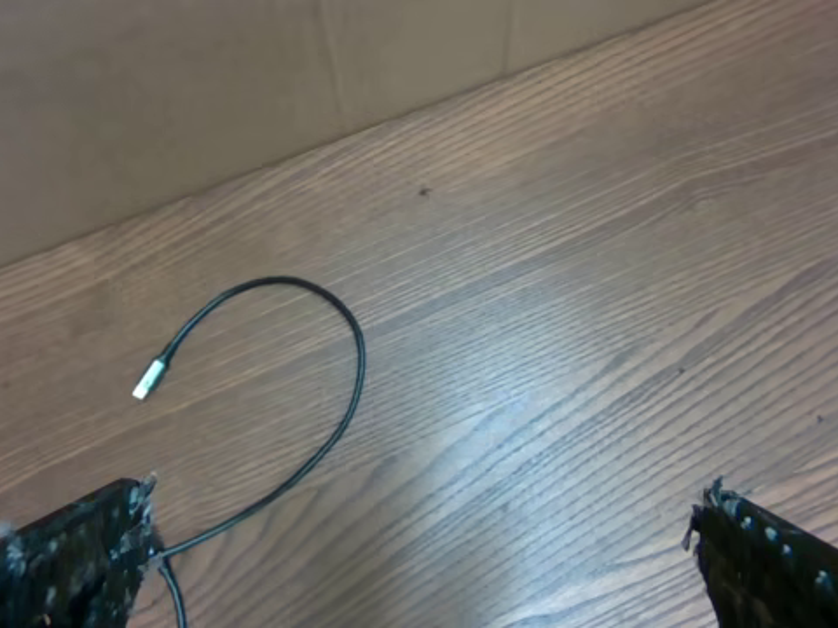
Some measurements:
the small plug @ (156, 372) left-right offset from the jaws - 0.20 meters to the left.
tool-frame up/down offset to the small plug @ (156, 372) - 0.14 meters down.
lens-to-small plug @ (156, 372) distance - 0.41 meters.
